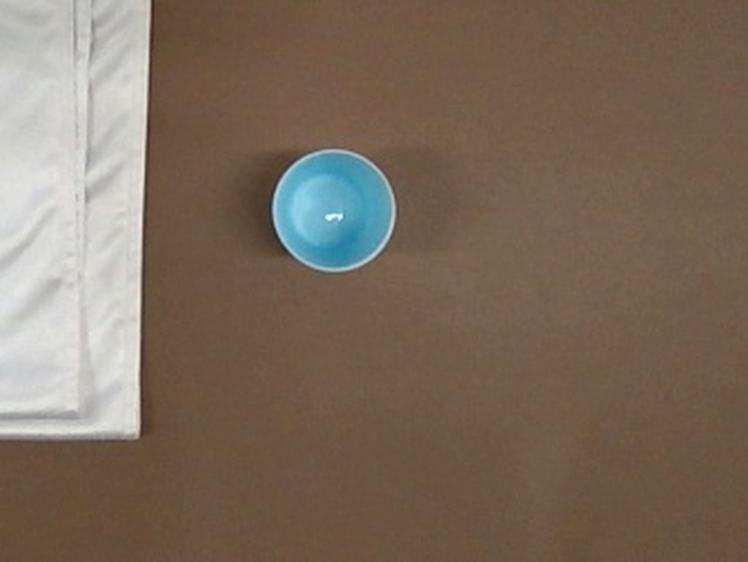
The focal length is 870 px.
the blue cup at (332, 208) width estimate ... 0.08 m
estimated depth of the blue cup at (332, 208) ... 0.59 m
